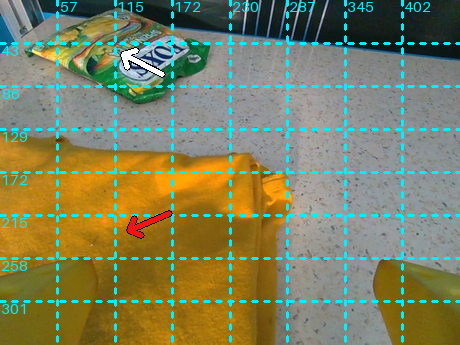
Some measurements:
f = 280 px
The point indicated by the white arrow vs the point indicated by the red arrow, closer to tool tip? the point indicated by the red arrow
